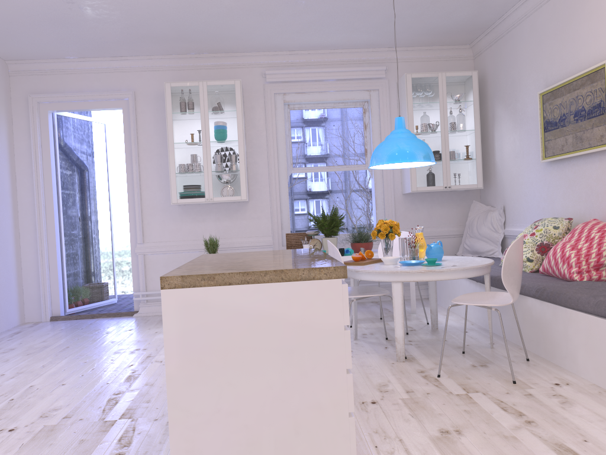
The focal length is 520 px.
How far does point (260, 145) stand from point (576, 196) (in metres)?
3.34

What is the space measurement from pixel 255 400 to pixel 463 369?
1.93 m

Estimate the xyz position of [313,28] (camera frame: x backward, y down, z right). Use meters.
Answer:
(-5.34, -2.02, 0.11)

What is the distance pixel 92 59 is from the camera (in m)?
5.88

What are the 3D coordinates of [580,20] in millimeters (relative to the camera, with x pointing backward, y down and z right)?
(-4123, -1625, 2178)

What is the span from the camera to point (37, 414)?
9.65 ft

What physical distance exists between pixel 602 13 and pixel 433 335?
2.74m

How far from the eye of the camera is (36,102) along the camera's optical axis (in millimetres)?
5909

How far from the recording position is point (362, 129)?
6.30m

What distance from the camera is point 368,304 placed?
596 centimetres

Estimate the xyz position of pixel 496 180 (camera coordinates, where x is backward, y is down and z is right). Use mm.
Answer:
(-5797, -513, 2134)

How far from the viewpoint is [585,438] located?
7.46ft

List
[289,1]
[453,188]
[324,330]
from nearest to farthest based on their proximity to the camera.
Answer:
[324,330] < [289,1] < [453,188]

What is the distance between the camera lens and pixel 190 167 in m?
5.64

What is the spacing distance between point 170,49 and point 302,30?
58.9 inches

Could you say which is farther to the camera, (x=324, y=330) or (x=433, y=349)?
(x=433, y=349)

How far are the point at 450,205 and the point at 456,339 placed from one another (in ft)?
8.02

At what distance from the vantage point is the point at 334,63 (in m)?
6.11

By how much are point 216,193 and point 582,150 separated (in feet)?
11.4

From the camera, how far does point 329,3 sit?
186 inches

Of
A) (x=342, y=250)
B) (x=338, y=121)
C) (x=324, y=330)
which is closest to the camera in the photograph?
(x=324, y=330)

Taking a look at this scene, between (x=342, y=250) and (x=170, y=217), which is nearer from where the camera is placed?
(x=342, y=250)

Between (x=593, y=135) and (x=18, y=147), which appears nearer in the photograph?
(x=593, y=135)
